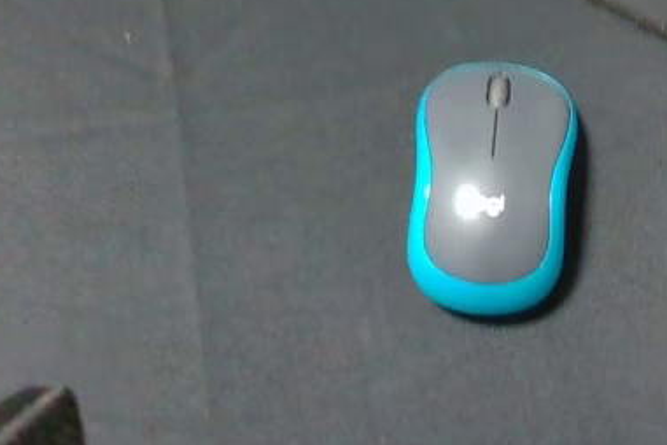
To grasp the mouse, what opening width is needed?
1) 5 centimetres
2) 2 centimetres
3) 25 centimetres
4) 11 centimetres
1
